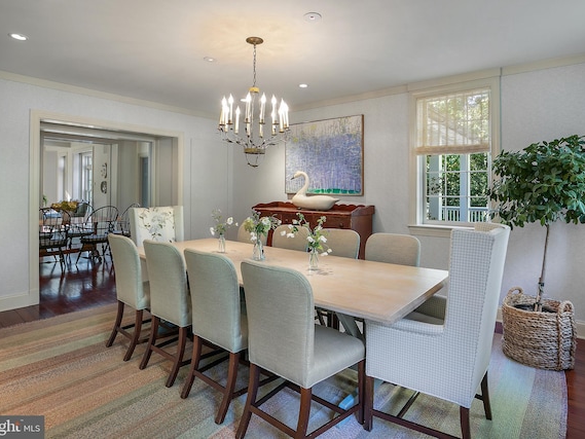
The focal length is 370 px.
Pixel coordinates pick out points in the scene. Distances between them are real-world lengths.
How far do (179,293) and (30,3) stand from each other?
2.12 metres

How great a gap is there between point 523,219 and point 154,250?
2.66 m

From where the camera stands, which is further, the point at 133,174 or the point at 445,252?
the point at 133,174

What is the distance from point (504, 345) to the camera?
9.74ft

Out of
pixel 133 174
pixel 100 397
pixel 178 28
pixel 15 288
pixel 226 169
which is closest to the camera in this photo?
pixel 100 397

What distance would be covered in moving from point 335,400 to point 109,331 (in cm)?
225

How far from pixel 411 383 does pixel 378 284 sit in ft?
1.76

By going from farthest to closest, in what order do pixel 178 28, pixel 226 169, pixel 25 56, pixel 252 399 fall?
1. pixel 226 169
2. pixel 25 56
3. pixel 178 28
4. pixel 252 399

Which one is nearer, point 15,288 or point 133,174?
point 15,288

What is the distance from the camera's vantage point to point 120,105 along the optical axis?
4.86m

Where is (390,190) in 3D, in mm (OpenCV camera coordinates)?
(1150, -338, 4377)

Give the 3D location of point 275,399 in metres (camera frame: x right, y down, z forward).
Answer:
(-0.11, 1.10, 2.30)

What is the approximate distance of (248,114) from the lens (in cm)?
288

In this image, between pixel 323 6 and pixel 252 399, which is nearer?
pixel 252 399

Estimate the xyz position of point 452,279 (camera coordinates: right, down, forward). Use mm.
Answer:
(721, 268, 1665)

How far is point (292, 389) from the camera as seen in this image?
2.30 m

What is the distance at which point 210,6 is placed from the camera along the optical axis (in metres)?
2.47

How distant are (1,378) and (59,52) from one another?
8.74 ft

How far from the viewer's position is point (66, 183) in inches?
386

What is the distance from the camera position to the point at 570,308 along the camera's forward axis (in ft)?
8.93

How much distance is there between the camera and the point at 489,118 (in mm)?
3676

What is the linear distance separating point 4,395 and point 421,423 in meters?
2.52

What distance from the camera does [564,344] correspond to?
8.74 ft
